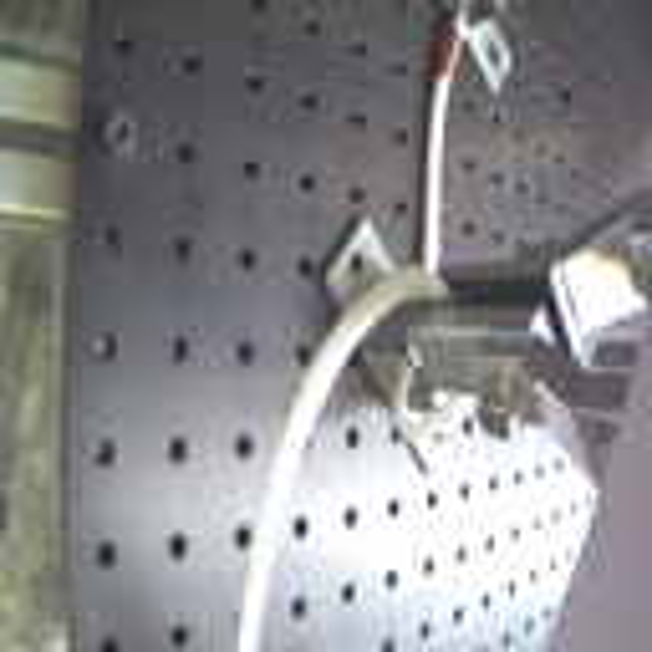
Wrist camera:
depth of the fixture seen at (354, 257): 21.0cm.
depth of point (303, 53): 19.8cm.
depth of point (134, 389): 15.8cm.
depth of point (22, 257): 50.9cm.
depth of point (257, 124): 18.5cm.
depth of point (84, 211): 14.9cm.
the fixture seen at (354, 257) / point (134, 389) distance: 9.4cm.
